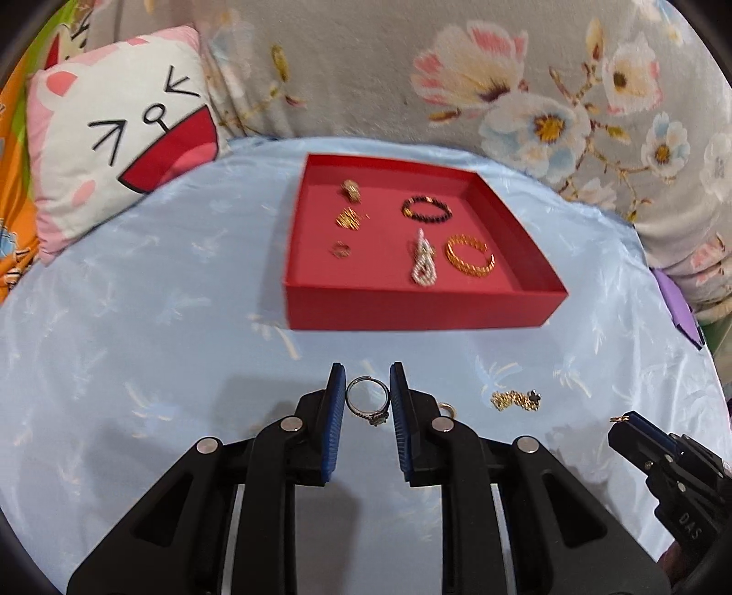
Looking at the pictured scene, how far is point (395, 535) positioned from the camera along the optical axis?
0.115 meters

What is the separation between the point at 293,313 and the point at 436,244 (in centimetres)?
18.6

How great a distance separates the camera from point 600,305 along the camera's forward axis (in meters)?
0.275

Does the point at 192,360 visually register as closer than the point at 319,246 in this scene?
Yes

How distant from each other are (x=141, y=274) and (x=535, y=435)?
1.222 feet

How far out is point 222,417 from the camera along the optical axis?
0.485ft

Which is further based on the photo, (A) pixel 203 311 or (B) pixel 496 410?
(A) pixel 203 311

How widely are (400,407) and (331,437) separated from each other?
0.084ft

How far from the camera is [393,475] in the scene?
14.1 cm

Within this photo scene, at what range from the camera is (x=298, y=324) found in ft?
0.649

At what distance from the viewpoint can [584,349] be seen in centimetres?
22.9

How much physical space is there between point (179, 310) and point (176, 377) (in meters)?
0.062

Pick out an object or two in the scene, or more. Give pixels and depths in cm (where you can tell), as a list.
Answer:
- red tray [425, 309]: 19.8 cm
- blue cloth [137, 320]: 17.9 cm
- silver ring [368, 402]
- small gold ring [444, 407]
- gold chain [514, 399]

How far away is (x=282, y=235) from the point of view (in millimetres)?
279

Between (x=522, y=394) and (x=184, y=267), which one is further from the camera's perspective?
(x=184, y=267)

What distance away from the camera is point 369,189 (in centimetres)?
36.4

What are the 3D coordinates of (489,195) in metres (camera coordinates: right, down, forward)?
(0.163, -0.135, 0.332)

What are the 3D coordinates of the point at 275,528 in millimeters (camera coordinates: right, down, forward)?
(-19, 48, 41)
